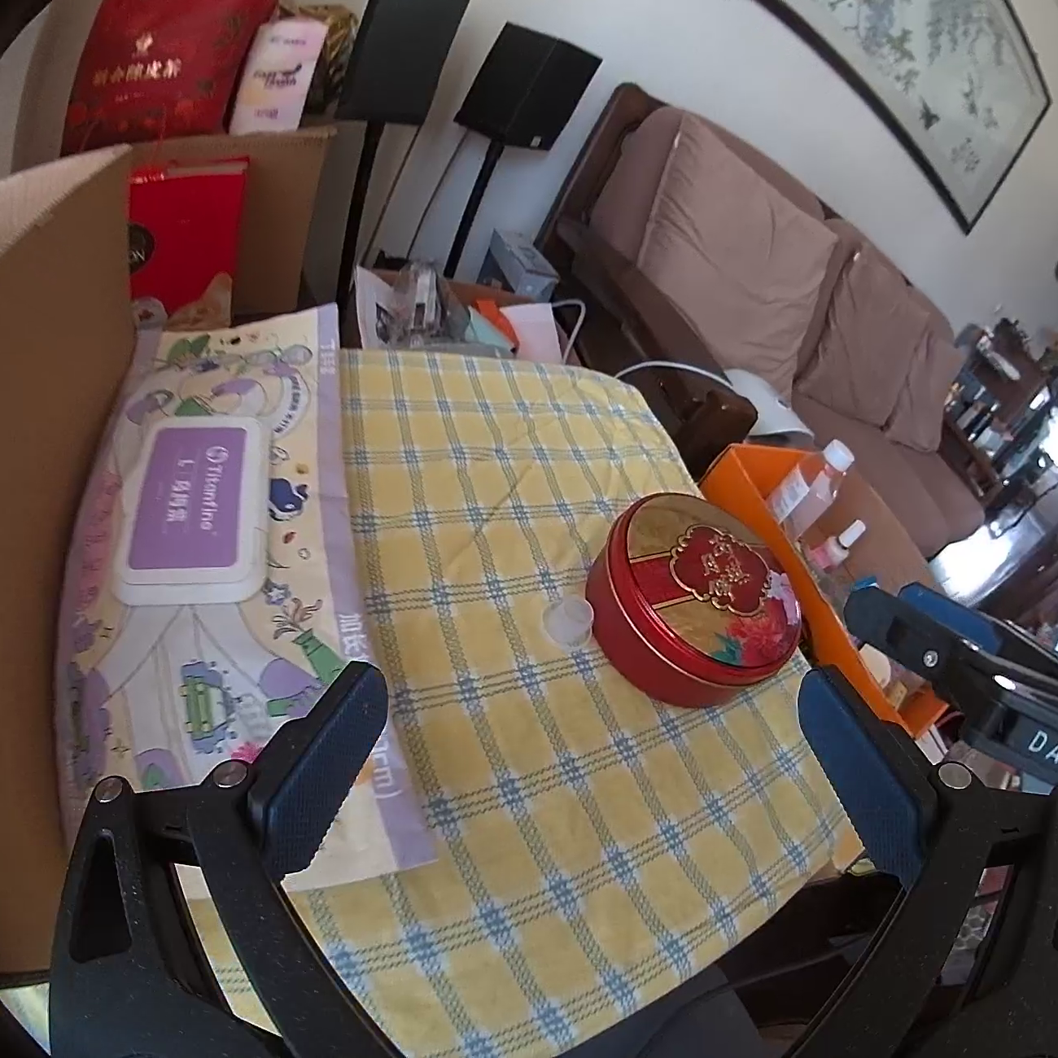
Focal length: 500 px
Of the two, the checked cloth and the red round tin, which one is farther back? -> red round tin
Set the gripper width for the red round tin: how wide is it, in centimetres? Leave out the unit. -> 10.0
